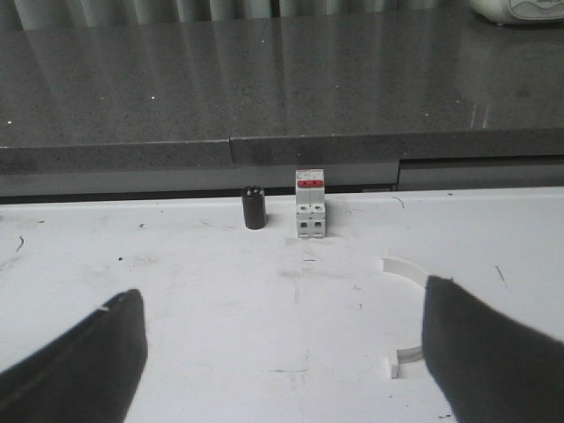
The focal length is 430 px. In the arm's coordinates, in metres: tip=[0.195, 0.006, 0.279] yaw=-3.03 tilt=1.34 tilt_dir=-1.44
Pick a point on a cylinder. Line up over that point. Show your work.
Cylinder: pixel (254, 207)
Spot straight below the gripper: below the image
Offset right in the image: about -0.056 m
Offset up in the image: about 0.371 m
Image right, in the arm's axes = (cos(yaw), sin(yaw)) = (cos(-3.03), sin(-3.03)) = (-0.994, -0.111)
Image up, in the arm's axes = (-sin(yaw), cos(yaw)) = (0.111, -0.994)
Move = offset right * image right + offset up * image up = -0.056 * (-0.994, -0.111) + 0.371 * (0.111, -0.994) = (0.097, -0.363) m
Target = tip + move = (0.195, 0.006) + (0.097, -0.363) = (0.292, -0.357) m
Distance to move = sqrt(0.097^2 + (-0.363)^2) = 0.376 m
Lined up to begin with (within 0.02 m)? 0.376 >= 0.02, so no
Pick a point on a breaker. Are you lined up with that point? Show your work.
Breaker: pixel (309, 204)
Spot straight below the gripper: below the image
Offset right in the image: about 0.014 m
Offset up in the image: about 0.358 m
Image right, in the arm's axes = (cos(yaw), sin(yaw)) = (cos(-3.03), sin(-3.03)) = (-0.994, -0.111)
Image up, in the arm's axes = (-sin(yaw), cos(yaw)) = (0.111, -0.994)
Move = offset right * image right + offset up * image up = 0.014 * (-0.994, -0.111) + 0.358 * (0.111, -0.994) = (0.026, -0.357) m
Target = tip + move = (0.195, 0.006) + (0.026, -0.357) = (0.221, -0.351) m
Distance to move = sqrt(0.026^2 + (-0.357)^2) = 0.358 m
Lined up (within 0.02 m)? 0.358 >= 0.02, so no
